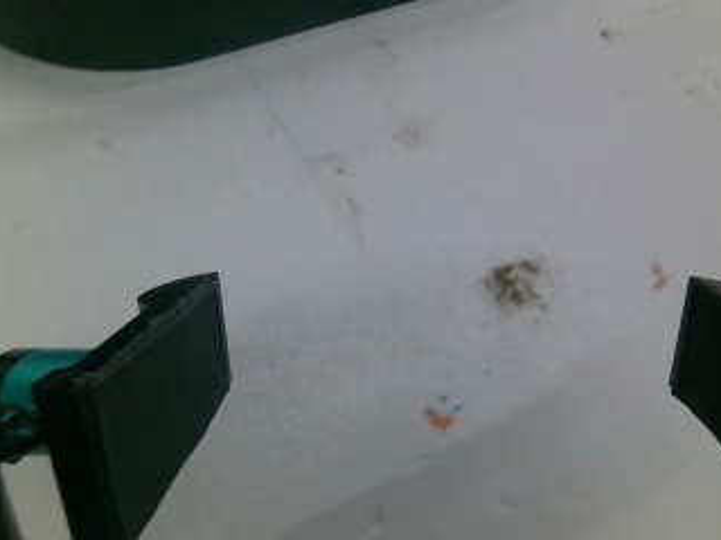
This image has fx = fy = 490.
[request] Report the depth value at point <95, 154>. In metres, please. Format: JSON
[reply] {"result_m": 0.181}
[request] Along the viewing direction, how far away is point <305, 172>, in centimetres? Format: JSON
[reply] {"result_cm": 18.3}
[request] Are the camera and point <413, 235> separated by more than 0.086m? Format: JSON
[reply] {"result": true}
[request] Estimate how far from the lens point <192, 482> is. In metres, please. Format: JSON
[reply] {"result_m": 0.133}
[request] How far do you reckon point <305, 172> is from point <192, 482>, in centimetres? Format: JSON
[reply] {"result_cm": 10.8}
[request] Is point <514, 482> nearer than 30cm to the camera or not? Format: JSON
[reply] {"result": true}
